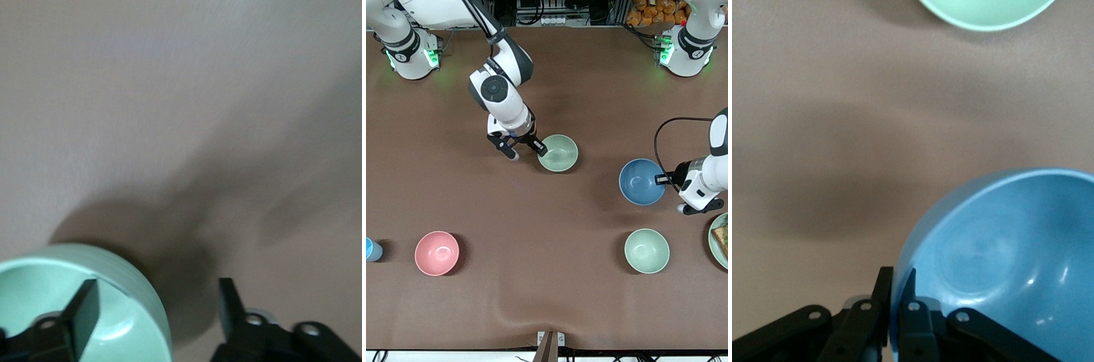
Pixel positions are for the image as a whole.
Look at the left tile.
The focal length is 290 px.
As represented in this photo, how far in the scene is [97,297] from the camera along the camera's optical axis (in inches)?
6.02

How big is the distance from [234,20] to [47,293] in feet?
0.684

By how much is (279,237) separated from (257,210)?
0.024 metres

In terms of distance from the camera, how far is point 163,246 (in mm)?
203

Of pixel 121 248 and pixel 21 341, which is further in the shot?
pixel 121 248

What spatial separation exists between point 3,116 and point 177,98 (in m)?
0.116

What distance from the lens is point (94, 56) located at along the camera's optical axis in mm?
174

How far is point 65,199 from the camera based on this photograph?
0.202 m

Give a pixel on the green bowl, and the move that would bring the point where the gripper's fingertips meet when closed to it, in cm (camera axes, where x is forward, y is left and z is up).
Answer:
(26, 302), offset (2.5, 8.9, -1.9)

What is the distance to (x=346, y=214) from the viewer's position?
18.3 centimetres

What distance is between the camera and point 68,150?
0.192 meters

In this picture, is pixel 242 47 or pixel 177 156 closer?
pixel 242 47

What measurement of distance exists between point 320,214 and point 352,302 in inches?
2.74

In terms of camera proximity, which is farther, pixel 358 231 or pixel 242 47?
pixel 358 231

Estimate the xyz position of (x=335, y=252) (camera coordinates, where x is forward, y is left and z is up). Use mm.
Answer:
(191, -101, -47)

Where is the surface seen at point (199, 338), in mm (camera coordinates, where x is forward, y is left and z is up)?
(221, -14, -120)

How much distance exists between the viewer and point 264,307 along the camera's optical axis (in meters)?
0.208

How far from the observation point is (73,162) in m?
0.194
